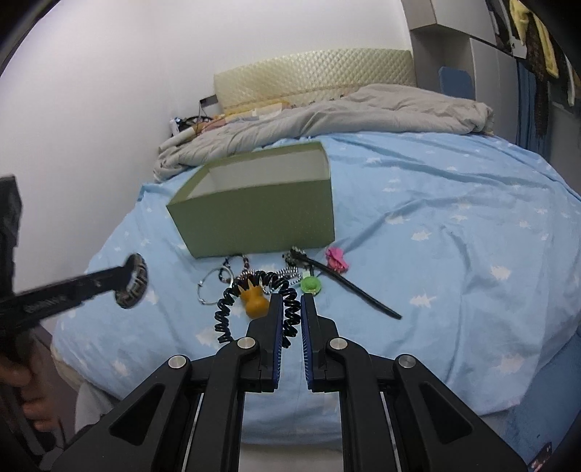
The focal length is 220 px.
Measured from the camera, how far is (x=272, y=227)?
0.311 m

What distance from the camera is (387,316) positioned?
214 millimetres

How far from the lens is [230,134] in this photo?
0.962 m

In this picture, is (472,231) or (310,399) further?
(472,231)

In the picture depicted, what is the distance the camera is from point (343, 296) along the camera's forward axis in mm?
249

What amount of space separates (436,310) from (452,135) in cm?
80.9

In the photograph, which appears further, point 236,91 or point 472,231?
point 236,91

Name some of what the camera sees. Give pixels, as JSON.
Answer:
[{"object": "black coil hair tie", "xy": [223, 313]}]

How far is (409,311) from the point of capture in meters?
0.212

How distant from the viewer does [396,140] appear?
631 millimetres

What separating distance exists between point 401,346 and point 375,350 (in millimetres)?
27

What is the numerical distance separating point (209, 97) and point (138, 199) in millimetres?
1414

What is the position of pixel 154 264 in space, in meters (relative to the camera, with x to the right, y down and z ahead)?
(-0.256, 0.042, 0.374)

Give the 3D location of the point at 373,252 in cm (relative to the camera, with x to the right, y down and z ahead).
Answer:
(11.8, 1.3, 29.4)

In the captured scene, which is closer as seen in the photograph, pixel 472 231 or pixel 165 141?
pixel 472 231

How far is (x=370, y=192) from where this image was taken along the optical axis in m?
0.411

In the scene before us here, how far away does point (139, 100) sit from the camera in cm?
113.9

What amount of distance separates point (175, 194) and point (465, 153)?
0.800m
